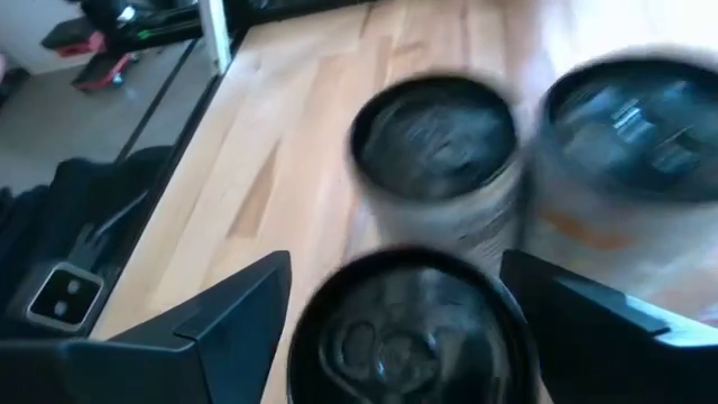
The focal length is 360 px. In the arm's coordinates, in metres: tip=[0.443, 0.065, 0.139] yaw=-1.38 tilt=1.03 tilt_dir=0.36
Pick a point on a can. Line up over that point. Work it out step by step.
Can: at (656, 91)
Spot straight below the gripper: (448, 369)
Offset right in the image ≈ 0.084 m
Offset up in the image ≈ 0.043 m
Image right, in the arm's axes = (cos(yaw), sin(yaw)) = (cos(-1.38), sin(-1.38)) = (0.190, -0.982)
Image up, in the arm's axes = (-sin(yaw), cos(yaw)) = (0.982, 0.190)
Move = offset right * image right + offset up * image up = 0.084 * (0.190, -0.982) + 0.043 * (0.982, 0.190) = (0.058, -0.074) m
Goal = tip + move = (0.443, 0.065) + (0.058, -0.074) = (0.501, -0.009) m
Distance to move = sqrt(0.058^2 + (-0.074)^2) = 0.094 m
Lined up already (within 0.02 m)? 0.094 >= 0.02, so no
